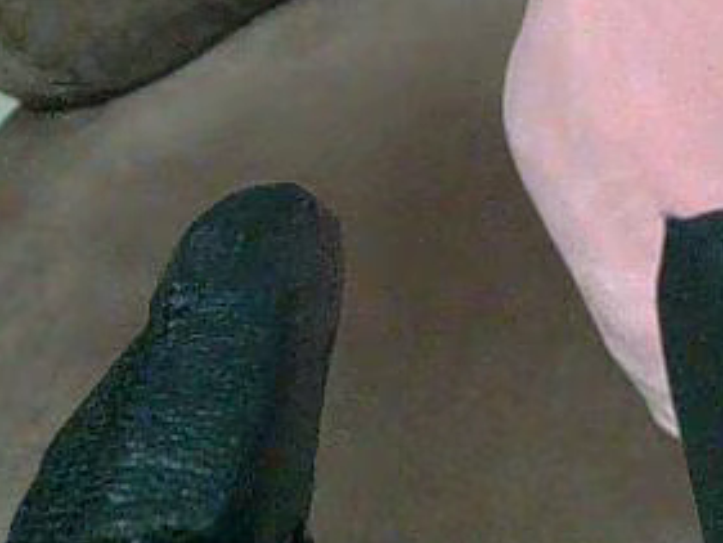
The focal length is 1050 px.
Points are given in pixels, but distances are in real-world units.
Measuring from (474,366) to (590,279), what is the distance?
0.261 ft

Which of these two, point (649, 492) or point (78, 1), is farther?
point (78, 1)

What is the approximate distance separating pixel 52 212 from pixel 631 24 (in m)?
0.402

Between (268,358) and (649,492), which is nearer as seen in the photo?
(268,358)

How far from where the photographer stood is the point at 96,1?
0.673 m

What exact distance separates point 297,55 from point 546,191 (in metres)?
0.280

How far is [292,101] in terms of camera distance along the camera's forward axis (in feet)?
2.172

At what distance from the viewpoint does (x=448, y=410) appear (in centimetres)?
50.1

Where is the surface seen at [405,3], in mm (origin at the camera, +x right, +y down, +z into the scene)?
(30, -182, 699)

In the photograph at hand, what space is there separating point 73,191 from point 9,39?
0.357 ft

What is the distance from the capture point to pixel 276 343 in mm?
73

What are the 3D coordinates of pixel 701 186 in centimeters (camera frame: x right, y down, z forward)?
(12.9, -3.2, 39.1)

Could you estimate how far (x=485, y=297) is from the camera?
0.531 metres

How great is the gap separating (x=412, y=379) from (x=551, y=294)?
0.081 metres

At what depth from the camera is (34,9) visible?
2.164 feet

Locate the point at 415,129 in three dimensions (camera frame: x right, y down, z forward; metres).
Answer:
(0.032, -0.084, 0.616)

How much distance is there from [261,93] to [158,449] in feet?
2.064

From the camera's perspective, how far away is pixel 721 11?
34.9 centimetres

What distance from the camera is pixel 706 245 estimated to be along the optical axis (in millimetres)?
91

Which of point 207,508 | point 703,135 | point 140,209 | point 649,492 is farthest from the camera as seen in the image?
point 140,209

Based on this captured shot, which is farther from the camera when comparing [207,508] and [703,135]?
[703,135]

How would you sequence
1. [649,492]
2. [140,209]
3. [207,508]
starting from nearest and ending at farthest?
[207,508] → [649,492] → [140,209]

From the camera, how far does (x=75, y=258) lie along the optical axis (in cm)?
62.4
